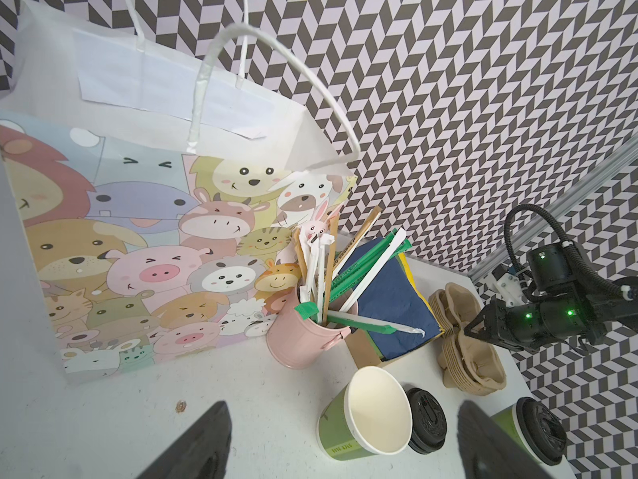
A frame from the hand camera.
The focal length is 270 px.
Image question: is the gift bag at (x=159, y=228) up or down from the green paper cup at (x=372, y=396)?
up
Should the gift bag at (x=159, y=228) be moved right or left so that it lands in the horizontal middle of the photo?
right
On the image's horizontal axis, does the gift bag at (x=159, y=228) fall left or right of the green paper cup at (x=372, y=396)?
left
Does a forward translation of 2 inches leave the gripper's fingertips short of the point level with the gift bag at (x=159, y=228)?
yes
